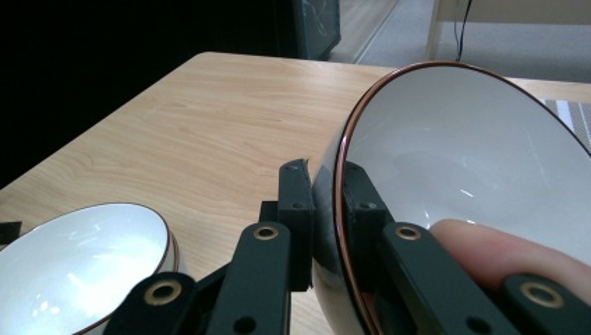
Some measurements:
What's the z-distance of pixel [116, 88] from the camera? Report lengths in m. 1.087
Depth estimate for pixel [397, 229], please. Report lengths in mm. 71
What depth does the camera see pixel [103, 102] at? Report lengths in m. 1.056
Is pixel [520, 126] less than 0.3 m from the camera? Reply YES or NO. YES.
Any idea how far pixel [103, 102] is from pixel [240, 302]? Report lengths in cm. 122.8
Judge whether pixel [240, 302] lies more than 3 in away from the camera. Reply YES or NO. NO.
